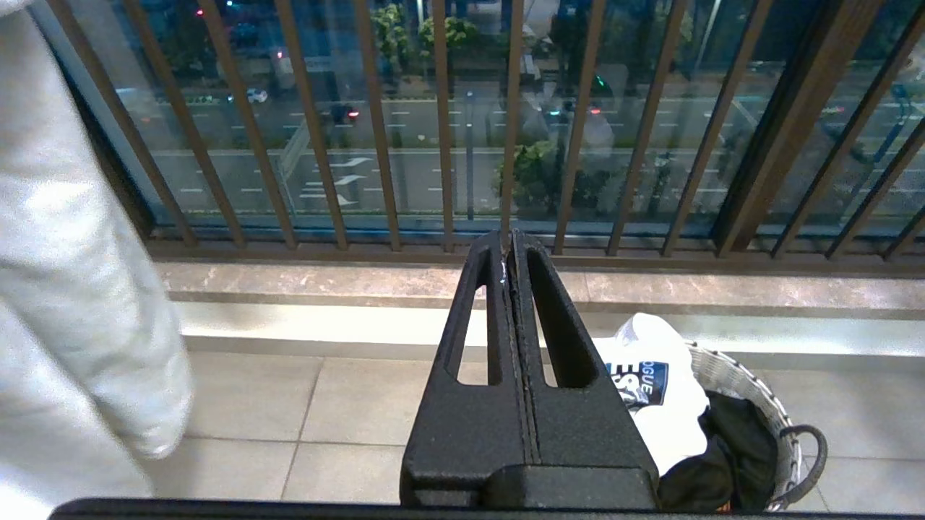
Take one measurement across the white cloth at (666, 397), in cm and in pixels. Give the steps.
Physical size ≈ 25.3 cm
Edge pixels: (628, 321), (695, 455)
Size in the image = √((695 - 628)² + (455 - 321)²) = 150 px
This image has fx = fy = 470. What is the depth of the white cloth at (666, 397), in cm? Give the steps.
Distance from the camera = focal length · physical size / size in the image = 470 · 25.3 / 150 = 79.3 cm
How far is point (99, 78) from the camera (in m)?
0.859
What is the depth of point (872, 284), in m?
1.093
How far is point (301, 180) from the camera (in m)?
1.032
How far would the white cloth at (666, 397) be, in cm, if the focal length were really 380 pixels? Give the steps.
Distance from the camera = focal length · physical size / size in the image = 380 · 25.3 / 150 = 64.1 cm
